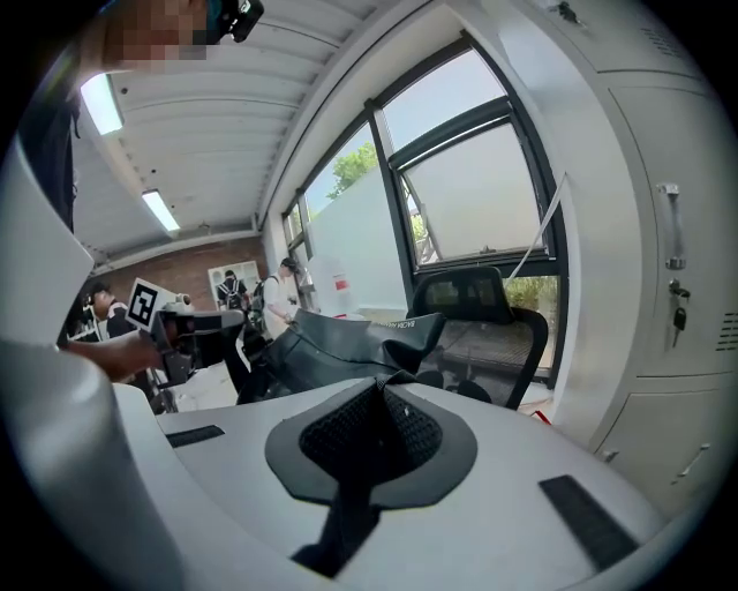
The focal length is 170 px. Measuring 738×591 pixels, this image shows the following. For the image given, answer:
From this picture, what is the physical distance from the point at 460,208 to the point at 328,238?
1.52m

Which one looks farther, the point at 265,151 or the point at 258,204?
the point at 258,204

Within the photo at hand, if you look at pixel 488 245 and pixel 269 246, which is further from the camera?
pixel 269 246

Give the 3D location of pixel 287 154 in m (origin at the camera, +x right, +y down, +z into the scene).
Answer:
(-0.981, -1.569, 1.526)

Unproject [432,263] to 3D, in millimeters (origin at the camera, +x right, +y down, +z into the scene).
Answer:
(376, -192, 1083)

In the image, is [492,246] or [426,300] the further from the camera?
[492,246]

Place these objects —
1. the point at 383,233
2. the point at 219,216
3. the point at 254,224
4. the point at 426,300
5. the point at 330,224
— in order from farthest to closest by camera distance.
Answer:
the point at 254,224
the point at 219,216
the point at 330,224
the point at 383,233
the point at 426,300

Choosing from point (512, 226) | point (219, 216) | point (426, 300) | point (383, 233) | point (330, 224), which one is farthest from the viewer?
point (219, 216)

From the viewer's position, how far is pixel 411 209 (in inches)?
45.90

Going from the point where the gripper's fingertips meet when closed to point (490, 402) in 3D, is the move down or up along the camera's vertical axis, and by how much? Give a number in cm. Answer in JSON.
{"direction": "down", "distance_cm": 26.8}

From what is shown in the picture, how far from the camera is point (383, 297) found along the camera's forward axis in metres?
1.59

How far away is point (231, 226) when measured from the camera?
9.618ft

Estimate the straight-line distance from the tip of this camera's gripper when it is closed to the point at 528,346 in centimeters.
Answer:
51.5

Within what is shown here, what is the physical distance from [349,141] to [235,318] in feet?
6.24

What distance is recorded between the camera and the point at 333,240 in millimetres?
1926

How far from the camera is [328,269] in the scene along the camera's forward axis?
3.734 ft

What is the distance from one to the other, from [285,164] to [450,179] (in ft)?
6.37

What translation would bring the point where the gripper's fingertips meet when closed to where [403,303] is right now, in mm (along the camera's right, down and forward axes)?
(242, 27, 1324)

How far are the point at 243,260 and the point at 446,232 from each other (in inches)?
153.29

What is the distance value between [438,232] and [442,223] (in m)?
0.07

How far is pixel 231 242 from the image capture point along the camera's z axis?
9.812 feet

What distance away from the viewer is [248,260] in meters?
3.23

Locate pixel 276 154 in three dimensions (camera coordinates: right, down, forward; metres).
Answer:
(-1.240, -1.752, 1.662)

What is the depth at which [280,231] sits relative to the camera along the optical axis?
2896 mm

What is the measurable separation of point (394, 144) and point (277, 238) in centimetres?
264.3

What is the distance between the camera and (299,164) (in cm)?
165.9

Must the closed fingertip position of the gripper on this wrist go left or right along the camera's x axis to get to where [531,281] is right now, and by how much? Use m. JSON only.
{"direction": "right", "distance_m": 0.856}
